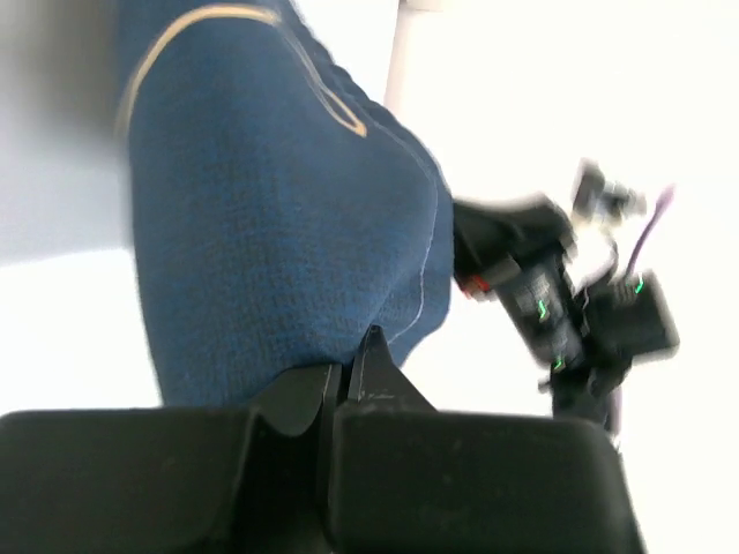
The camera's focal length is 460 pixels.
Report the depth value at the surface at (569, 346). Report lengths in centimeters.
40.2 centimeters
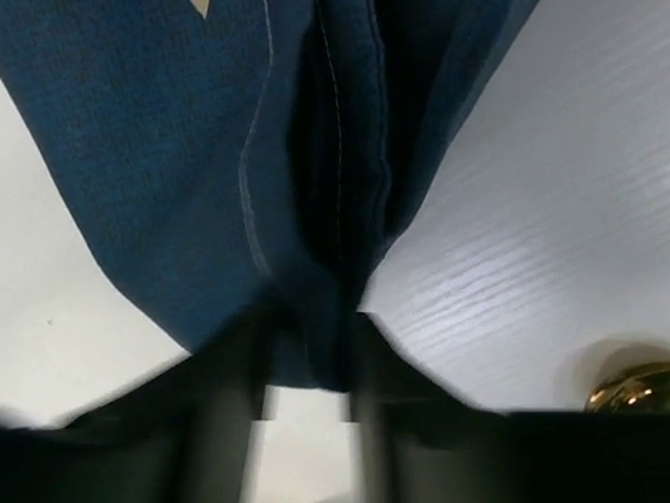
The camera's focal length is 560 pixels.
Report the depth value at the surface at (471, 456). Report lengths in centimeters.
3.8 centimeters
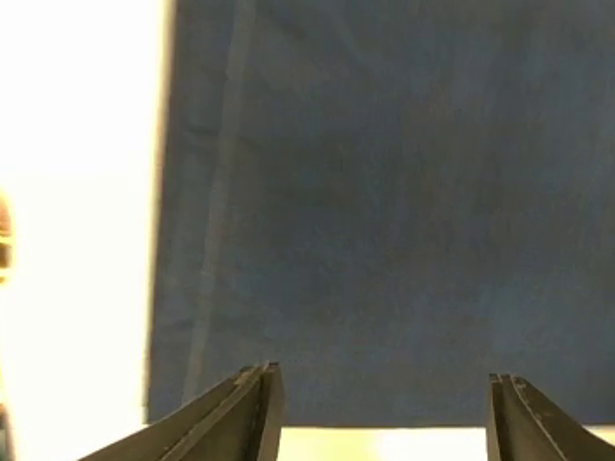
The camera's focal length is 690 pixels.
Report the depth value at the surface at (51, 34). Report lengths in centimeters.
29.2 centimeters
